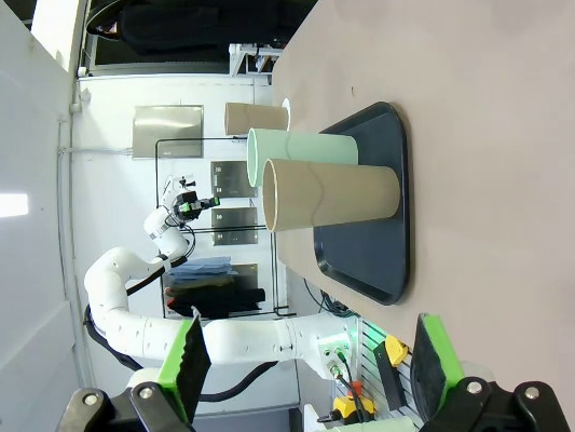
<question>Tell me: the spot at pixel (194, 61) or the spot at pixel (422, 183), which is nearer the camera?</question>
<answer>The spot at pixel (422, 183)</answer>
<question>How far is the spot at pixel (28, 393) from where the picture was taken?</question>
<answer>2.40 meters</answer>
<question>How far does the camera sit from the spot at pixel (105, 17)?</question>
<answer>2.09 meters</answer>
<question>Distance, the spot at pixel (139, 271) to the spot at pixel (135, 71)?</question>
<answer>3.74 meters</answer>
